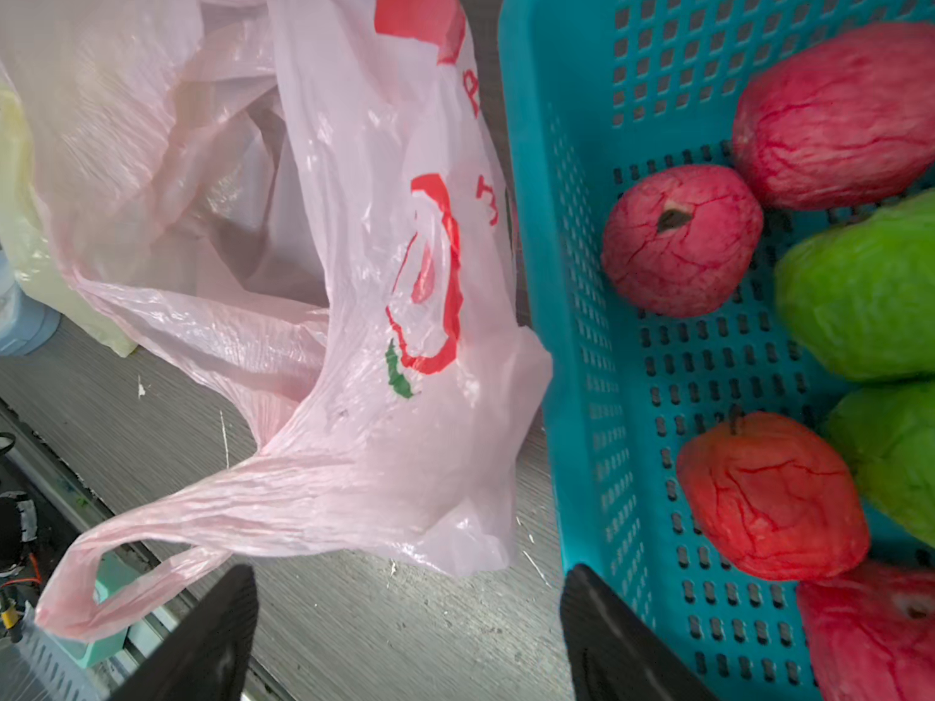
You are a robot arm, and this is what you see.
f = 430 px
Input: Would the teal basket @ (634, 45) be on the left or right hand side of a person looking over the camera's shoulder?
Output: right
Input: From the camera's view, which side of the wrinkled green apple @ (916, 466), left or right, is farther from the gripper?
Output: right
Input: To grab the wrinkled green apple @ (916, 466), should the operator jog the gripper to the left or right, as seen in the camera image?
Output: right
